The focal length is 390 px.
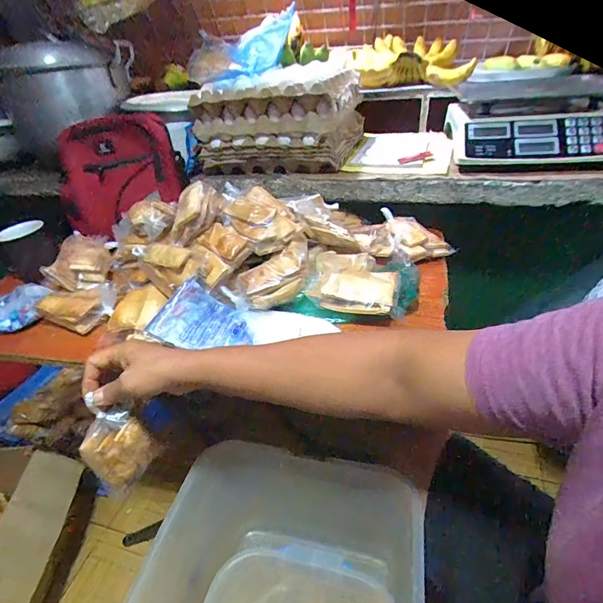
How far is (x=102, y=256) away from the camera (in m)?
0.683

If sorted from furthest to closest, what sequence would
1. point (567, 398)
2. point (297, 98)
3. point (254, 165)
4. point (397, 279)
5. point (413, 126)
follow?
point (413, 126)
point (254, 165)
point (297, 98)
point (397, 279)
point (567, 398)

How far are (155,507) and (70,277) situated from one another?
0.763m

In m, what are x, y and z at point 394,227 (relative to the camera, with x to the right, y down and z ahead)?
(0.160, -0.126, 0.661)

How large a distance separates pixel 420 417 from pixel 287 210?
0.401m

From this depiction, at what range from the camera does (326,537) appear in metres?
0.706

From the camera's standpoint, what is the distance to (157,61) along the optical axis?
3.397ft

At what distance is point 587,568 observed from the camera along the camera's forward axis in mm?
241

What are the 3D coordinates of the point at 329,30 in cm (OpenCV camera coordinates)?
(7.4, -71.9, 102.7)

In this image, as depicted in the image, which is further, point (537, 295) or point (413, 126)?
point (413, 126)

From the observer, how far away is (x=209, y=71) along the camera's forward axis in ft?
2.650

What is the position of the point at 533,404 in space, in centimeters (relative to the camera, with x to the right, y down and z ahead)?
(15.7, 6.9, 26.2)

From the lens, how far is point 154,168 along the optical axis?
71.3 centimetres

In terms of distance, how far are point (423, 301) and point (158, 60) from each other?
3.202 feet

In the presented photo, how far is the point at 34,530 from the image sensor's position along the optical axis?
0.837 meters

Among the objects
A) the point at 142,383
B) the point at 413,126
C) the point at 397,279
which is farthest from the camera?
the point at 413,126

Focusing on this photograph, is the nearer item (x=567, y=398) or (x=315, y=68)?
(x=567, y=398)

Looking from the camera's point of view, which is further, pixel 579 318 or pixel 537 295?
pixel 537 295

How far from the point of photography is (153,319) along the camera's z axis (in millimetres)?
505

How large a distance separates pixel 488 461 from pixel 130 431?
1.327ft

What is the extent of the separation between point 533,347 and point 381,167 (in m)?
0.554

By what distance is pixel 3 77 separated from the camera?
885 millimetres

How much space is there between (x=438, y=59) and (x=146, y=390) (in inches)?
35.10
